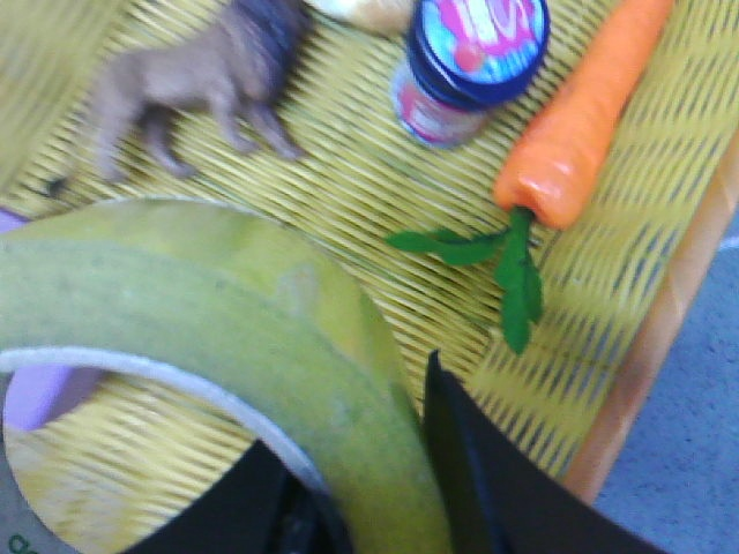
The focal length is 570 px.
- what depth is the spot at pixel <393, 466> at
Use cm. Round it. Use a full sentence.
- The camera sees the spot at pixel <393, 466> at a depth of 9 centimeters.
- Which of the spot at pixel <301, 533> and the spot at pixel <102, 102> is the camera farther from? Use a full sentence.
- Of the spot at pixel <301, 533> and the spot at pixel <102, 102>, the one with the larger depth is the spot at pixel <102, 102>.
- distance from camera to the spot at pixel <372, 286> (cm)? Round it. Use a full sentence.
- Seen from the camera, the spot at pixel <372, 286> lies at a depth of 27 centimeters.
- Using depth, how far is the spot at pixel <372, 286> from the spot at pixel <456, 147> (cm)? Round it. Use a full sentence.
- As the crow flies, the spot at pixel <372, 286> to the spot at pixel <456, 147> is 8 centimeters.
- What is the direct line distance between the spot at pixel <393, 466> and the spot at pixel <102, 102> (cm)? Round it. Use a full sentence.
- A straight line from the spot at pixel <393, 466> to the spot at pixel <102, 102> would be 21 centimeters long.
